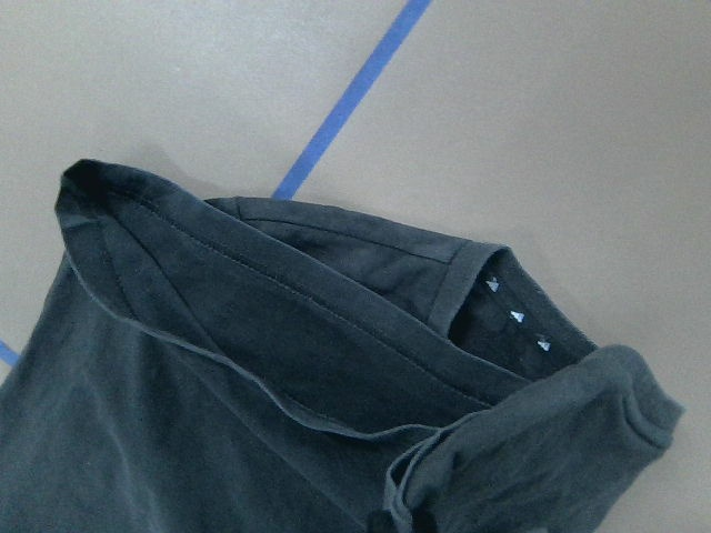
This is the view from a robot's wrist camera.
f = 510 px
* **sensor-to-point x=198, y=395 distance:** 28 cm
* **camera-to-point x=543, y=109 distance:** 26 cm
* **point x=168, y=409 depth:** 28 cm
